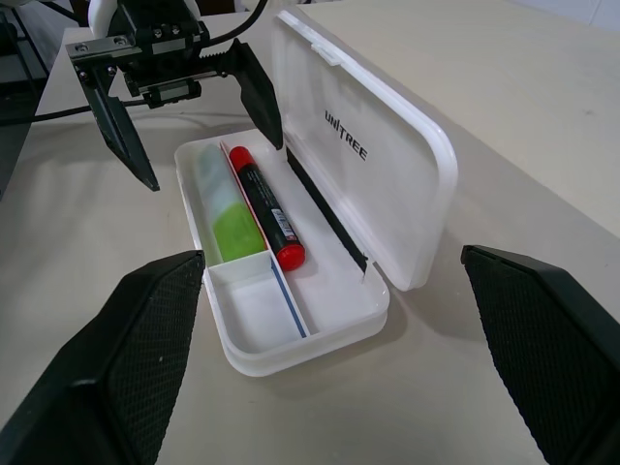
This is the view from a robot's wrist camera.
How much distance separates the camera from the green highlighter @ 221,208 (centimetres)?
~23.4 centimetres
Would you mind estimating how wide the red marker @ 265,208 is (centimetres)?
~1.6 centimetres
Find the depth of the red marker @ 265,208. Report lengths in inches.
~9.2 inches
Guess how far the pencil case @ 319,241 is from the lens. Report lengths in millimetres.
~237 millimetres
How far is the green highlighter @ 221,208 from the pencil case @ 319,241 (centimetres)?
~6.4 centimetres
